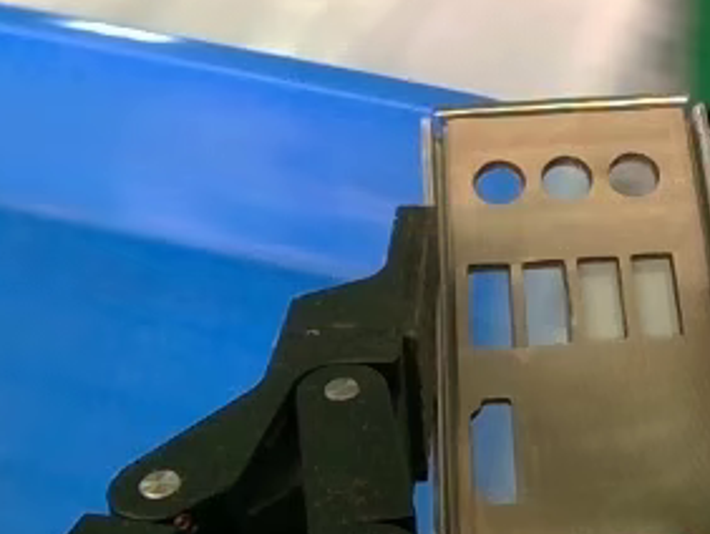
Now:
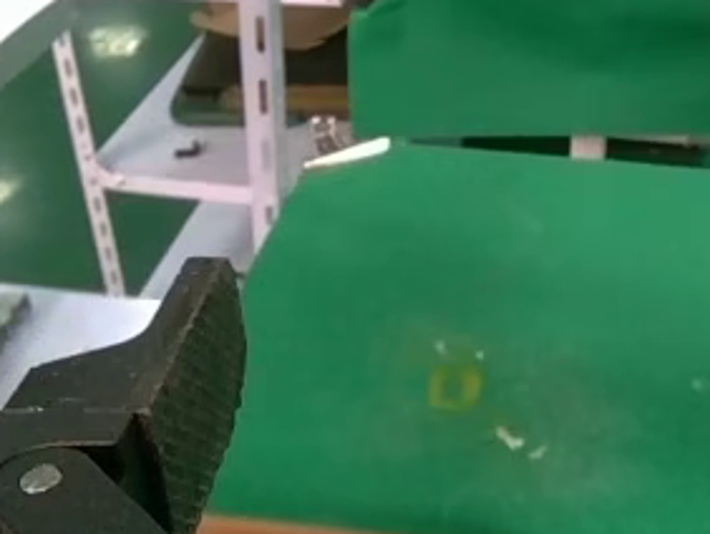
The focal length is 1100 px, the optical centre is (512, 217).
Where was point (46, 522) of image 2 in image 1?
on the gripper
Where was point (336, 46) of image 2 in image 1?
hidden
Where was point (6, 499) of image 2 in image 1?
on the gripper
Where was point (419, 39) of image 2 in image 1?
out of view
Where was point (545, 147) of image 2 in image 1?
out of view
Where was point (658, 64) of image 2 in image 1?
out of view
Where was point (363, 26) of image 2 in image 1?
out of view
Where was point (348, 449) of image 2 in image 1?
out of view
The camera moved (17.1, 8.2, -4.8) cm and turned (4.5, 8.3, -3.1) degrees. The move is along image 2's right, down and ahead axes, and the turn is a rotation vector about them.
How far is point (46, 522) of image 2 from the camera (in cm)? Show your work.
In image 1: it moves with the camera, so can't triangulate
Estimated depth ≈ 10.0 cm
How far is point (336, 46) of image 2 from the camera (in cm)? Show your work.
In image 1: hidden, so can't triangulate
Estimated depth ≈ 187.8 cm
